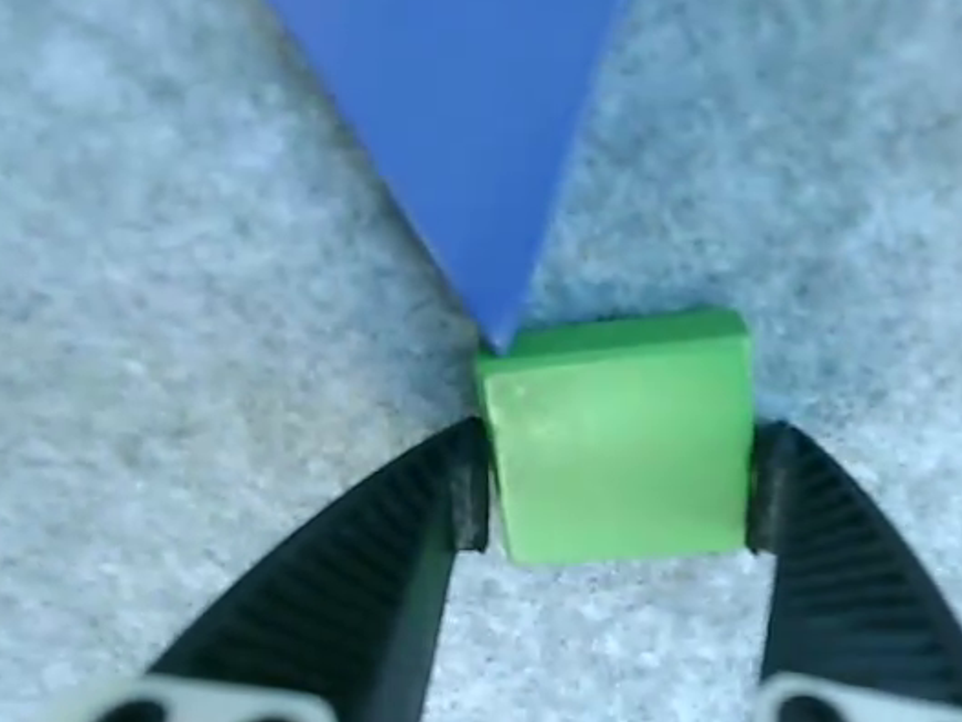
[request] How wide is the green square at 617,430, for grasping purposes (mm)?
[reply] 33
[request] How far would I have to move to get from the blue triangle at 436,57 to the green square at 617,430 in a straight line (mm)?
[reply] 51
